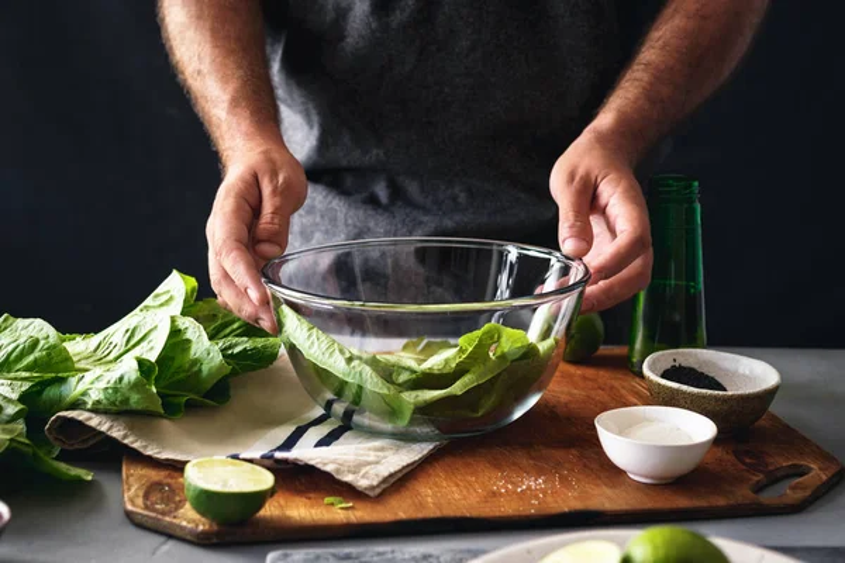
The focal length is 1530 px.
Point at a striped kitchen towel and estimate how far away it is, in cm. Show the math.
Position in the image: (255, 432)
Edge pixels: (52, 418), (435, 446)
Apparent size = √((435 − 52)² + (446 − 418)²) = 384 px
True size ≈ 28.0 cm
Distance = focal length × true size / apparent size = 1530 × 28.0 / 384 = 111.6 cm
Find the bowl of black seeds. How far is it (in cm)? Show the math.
Position in the image: (713, 384)
Edge pixels: (642, 370), (773, 397)
Apparent size = √((773 − 642)² + (397 − 370)²) = 134 px
True size ≈ 10.2 cm
Distance = focal length × true size / apparent size = 1530 × 10.2 / 134 = 116.5 cm
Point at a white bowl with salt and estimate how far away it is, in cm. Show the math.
Position in the image: (655, 441)
Edge pixels: (599, 438), (711, 444)
Apparent size = √((711 − 599)² + (444 − 438)²) = 112 px
True size ≈ 7.9 cm
Distance = focal length × true size / apparent size = 1530 × 7.9 / 112 = 107.9 cm
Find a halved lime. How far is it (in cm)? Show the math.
Position in the image: (227, 489)
Edge pixels: (185, 484), (272, 491)
Apparent size = √((272 − 185)² + (491 − 484)²) = 87 px
True size ≈ 5.6 cm
Distance = focal length × true size / apparent size = 1530 × 5.6 / 87 = 98.5 cm
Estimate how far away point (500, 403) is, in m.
1.109
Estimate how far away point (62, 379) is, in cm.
112.8
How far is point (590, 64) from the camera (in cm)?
147.4
